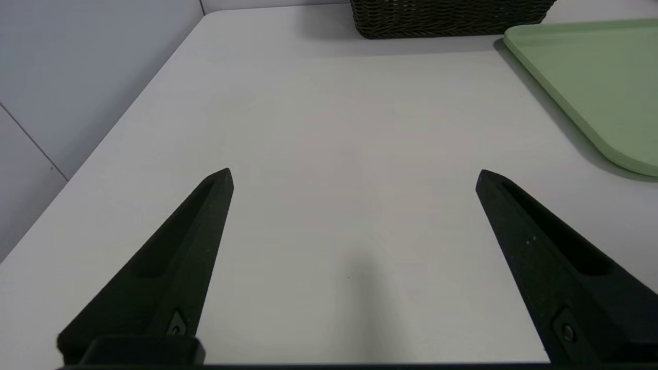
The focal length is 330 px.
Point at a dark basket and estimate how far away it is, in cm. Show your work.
Pixel: (387, 18)
Opposite edges: (354, 19), (542, 19)
Size in the image = 542 − 354 = 188 px
Physical size ≈ 23.4 cm
Depth = focal length × physical size / size in the image = 330 × 23.4 / 188 = 41.1 cm
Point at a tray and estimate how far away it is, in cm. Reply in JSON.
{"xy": [590, 59], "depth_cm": 35.7}
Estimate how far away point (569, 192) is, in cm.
23.2
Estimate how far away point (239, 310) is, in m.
0.188
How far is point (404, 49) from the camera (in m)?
0.410
